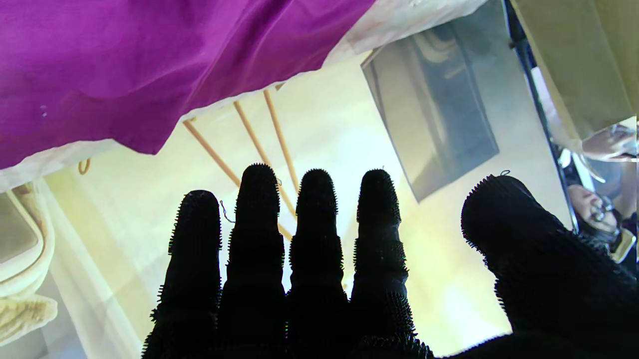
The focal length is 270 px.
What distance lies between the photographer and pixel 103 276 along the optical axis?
413 mm

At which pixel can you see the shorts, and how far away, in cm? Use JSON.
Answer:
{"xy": [151, 64], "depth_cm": 21.5}

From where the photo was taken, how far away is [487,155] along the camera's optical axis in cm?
80.3

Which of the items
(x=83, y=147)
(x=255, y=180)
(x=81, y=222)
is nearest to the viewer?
(x=255, y=180)

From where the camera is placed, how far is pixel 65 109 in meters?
0.237

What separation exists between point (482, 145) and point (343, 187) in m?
0.476

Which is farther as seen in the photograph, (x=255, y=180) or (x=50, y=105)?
(x=50, y=105)

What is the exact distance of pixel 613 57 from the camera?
0.872 feet

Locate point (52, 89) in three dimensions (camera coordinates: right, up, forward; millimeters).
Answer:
(-201, 71, 205)

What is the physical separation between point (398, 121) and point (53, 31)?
63.2cm

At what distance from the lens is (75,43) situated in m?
0.177

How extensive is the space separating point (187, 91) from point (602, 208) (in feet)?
4.826

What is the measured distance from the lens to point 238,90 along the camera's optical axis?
0.411 m

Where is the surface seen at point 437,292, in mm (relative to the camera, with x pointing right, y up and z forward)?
(311, -280, 696)

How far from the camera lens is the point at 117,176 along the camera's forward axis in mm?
447

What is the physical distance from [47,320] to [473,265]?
2.945 ft

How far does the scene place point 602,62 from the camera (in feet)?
0.886

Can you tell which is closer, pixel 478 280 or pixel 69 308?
pixel 69 308
